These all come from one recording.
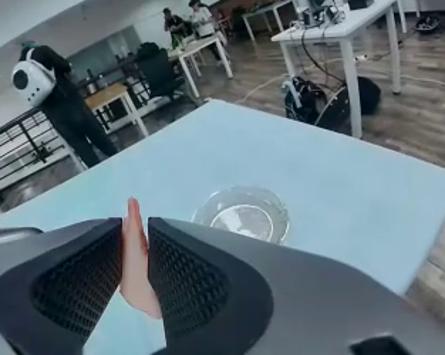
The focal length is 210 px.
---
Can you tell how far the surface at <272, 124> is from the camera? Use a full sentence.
The range from the camera to the surface at <272, 124> is 0.60 meters.

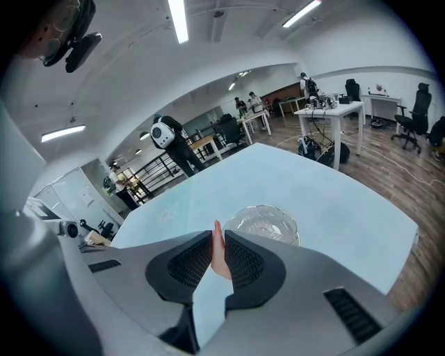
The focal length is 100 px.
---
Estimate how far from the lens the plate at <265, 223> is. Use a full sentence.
Looking through the camera, the plate at <265, 223> is about 0.21 meters away.

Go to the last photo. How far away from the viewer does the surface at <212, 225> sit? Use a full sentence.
As far as I can tell, the surface at <212, 225> is 0.29 meters from the camera.

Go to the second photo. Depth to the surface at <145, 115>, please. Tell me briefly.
The depth of the surface at <145, 115> is 2.28 meters.

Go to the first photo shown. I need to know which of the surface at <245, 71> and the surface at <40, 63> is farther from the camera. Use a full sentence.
Ranking the surface at <245, 71> and the surface at <40, 63> by depth, the farther comes out as the surface at <245, 71>.

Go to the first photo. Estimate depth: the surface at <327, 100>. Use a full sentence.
As far as I can tell, the surface at <327, 100> is 1.59 meters from the camera.

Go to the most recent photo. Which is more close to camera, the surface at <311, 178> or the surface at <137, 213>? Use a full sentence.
Comparing the surface at <311, 178> and the surface at <137, 213>, the smaller distance from the camera belongs to the surface at <311, 178>.

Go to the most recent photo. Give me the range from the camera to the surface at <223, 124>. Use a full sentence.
Relative to the camera, the surface at <223, 124> sits at a depth of 2.57 meters.

